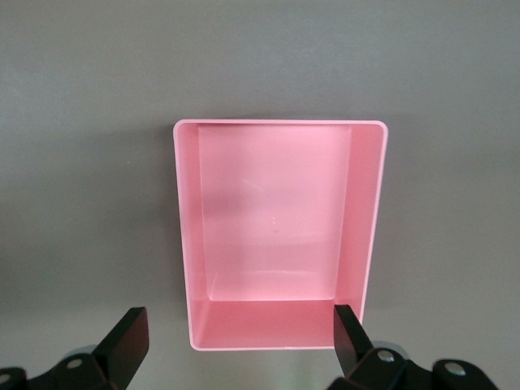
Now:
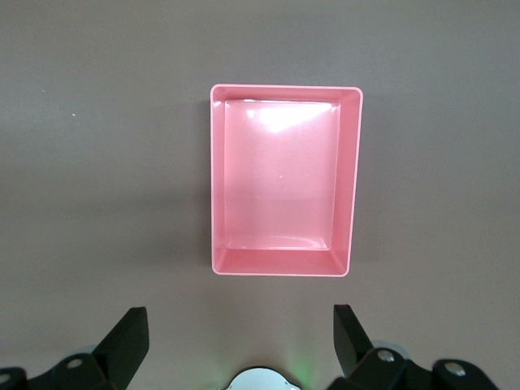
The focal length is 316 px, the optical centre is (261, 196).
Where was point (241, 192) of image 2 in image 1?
[225, 239]
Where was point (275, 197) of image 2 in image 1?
[268, 244]
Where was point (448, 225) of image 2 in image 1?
[475, 268]
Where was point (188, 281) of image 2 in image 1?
[166, 337]
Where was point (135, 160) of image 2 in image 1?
[85, 204]
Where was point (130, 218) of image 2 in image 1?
[87, 272]
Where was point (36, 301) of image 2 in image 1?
out of view
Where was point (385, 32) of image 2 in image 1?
[416, 29]
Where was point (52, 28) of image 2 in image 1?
out of view
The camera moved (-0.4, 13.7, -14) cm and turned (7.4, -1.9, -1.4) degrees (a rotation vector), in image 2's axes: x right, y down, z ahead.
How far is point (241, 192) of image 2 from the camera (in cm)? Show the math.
Same point in image 1: (225, 239)
Lens distortion: small
With the camera's turn undone = (225, 239) rotated by (-7.4, 1.9, 1.4) degrees = (233, 281)
Parallax in y = 281 - 192 = 89 px
Pixels from centre = 281 - 196 = 85 px
Depth = (focal length * move down - pixels from centre * move ahead) / parallax = (316 * 13.7 - 85 * (-14)) / 89 = (4329.2 - (-1190)) / 89 = 5519.2 / 89 = 62.0 cm
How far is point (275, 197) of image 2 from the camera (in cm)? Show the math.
Same point in image 1: (268, 244)
Lens distortion: small
With the camera's turn undone = (268, 244) rotated by (-7.4, 1.9, 1.4) degrees = (277, 287)
Parallax in y = 287 - 197 = 90 px
Pixels from centre = 287 - 196 = 91 px
Depth = (focal length * move down - pixels from centre * move ahead) / parallax = (316 * 13.7 - 91 * (-14)) / 90 = (4329.2 - (-1274)) / 90 = 5603.2 / 90 = 62.3 cm
